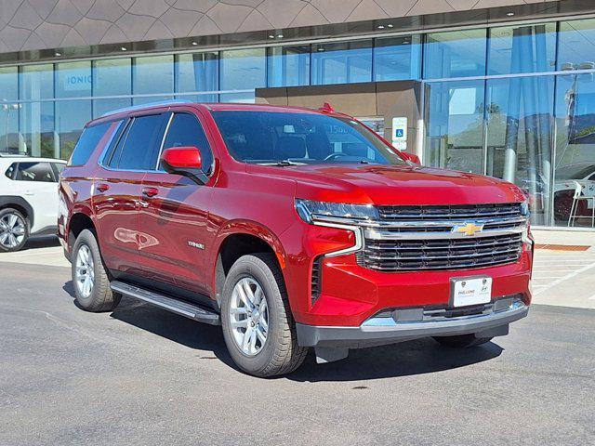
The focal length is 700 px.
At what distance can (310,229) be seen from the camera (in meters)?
4.23

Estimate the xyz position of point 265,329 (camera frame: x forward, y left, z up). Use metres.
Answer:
(4.67, 0.21, -0.71)

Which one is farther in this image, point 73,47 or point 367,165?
point 73,47

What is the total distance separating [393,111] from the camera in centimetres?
1741

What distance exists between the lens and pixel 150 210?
582 centimetres

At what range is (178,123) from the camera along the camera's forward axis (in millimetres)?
5906

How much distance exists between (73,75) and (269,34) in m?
8.44

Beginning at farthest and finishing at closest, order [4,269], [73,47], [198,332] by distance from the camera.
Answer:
1. [73,47]
2. [4,269]
3. [198,332]

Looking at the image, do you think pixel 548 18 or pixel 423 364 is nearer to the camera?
pixel 423 364

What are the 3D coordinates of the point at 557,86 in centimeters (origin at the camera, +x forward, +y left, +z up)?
(1650, -615, 322)

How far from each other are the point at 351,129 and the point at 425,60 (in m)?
12.5

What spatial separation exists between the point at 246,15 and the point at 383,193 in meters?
15.4

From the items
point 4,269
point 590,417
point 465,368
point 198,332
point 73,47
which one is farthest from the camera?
point 73,47

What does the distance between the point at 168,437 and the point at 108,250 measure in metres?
3.30

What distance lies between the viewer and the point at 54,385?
15.1 feet

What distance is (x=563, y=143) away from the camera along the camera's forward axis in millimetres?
16422

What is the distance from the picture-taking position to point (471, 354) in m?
5.48

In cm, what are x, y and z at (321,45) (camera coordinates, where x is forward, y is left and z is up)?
(1920, -65, 491)

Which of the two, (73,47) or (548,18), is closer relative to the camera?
(548,18)

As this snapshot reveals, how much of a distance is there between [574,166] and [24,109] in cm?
1899

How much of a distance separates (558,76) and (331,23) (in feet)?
18.4

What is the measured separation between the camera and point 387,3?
1666cm

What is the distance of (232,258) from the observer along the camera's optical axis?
5113 millimetres
